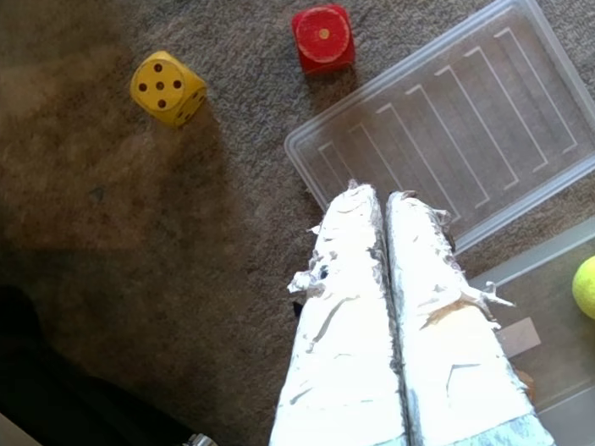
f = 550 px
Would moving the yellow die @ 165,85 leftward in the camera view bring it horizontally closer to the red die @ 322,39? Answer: no
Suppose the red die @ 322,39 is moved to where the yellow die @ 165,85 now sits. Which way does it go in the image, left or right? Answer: left
